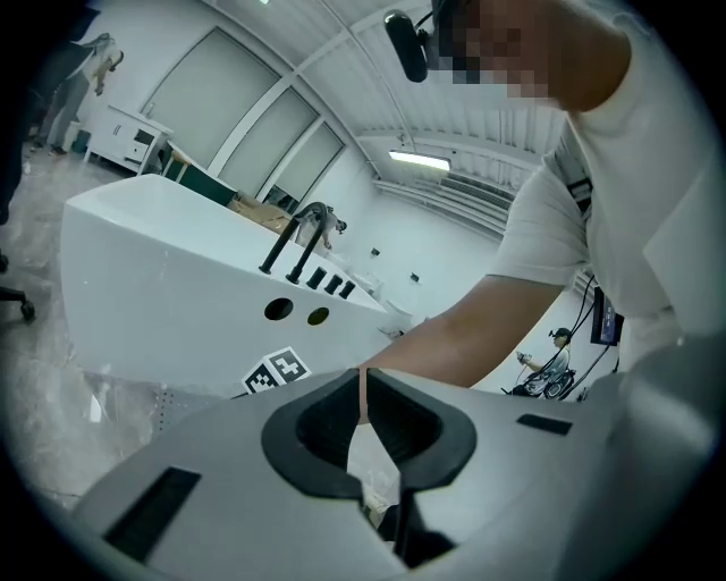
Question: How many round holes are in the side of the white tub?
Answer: Two holes.

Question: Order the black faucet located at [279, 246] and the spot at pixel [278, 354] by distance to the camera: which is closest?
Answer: the spot at pixel [278, 354]

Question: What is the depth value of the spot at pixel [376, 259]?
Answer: 12.6 feet

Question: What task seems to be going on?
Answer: A person wearing a head-mounted device seems to be using a gripper beside a white bathtub.

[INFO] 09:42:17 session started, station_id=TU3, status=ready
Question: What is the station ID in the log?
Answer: The station ID in the log is TU3.

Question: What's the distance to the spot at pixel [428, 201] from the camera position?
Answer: 10.3 feet

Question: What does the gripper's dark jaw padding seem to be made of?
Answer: Black rubber or plastic.

